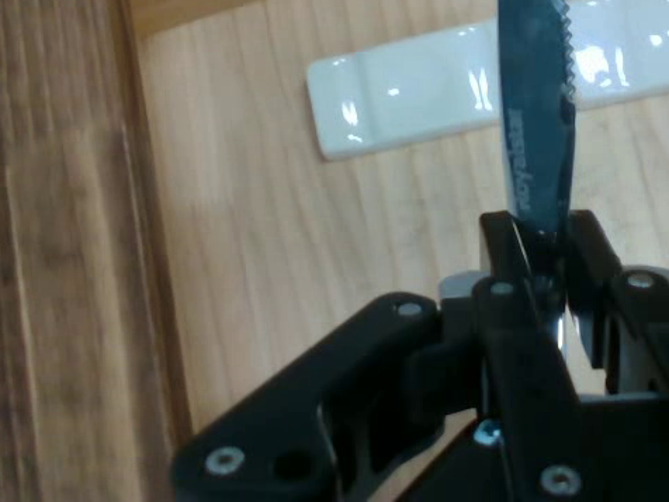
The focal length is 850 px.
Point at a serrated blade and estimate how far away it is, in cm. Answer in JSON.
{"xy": [533, 23], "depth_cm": 17.5}
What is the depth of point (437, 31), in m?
0.39
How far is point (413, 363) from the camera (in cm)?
13.8
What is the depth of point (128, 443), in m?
0.28
